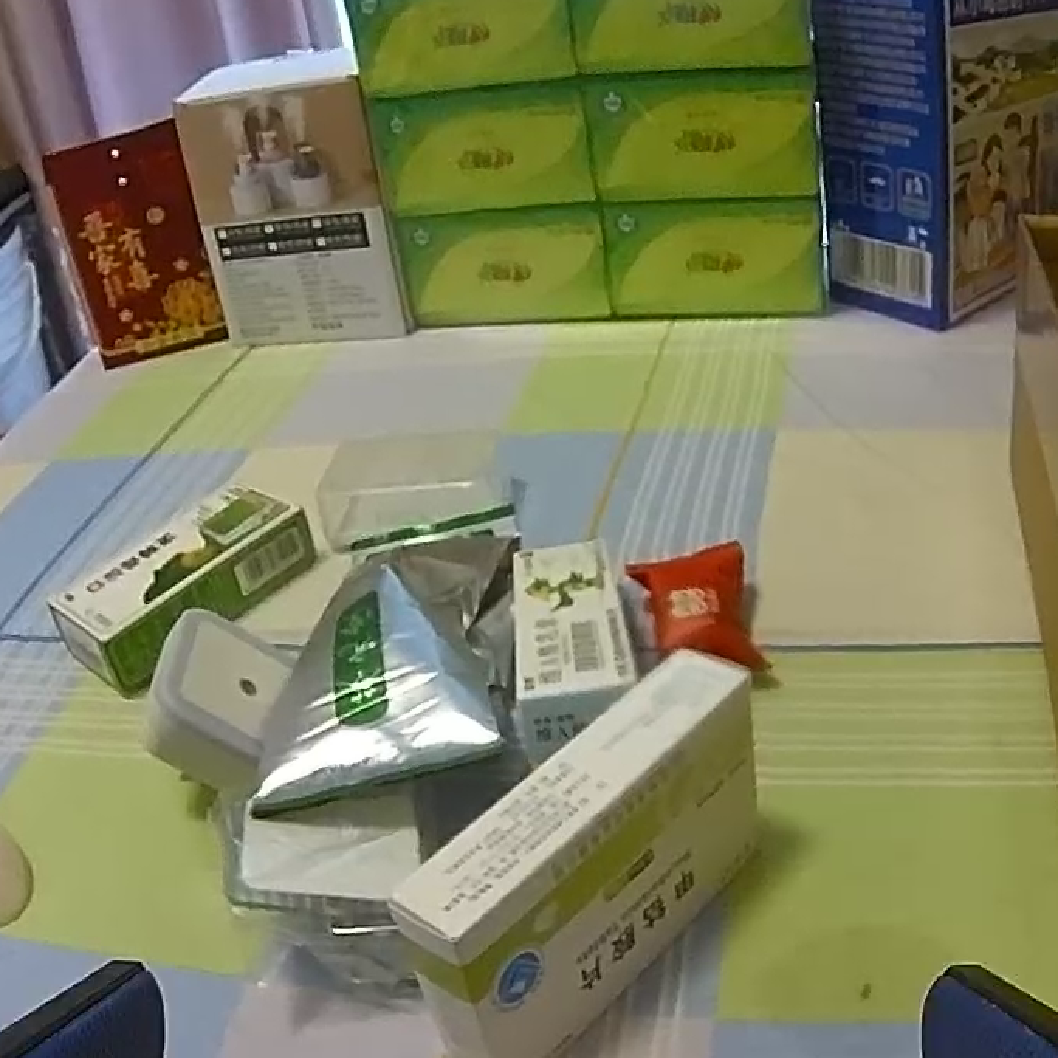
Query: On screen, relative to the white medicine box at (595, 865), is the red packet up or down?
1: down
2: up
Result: 2
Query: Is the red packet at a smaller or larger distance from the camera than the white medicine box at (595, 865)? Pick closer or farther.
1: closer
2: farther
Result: 2
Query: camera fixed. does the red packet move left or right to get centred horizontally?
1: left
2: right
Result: 1
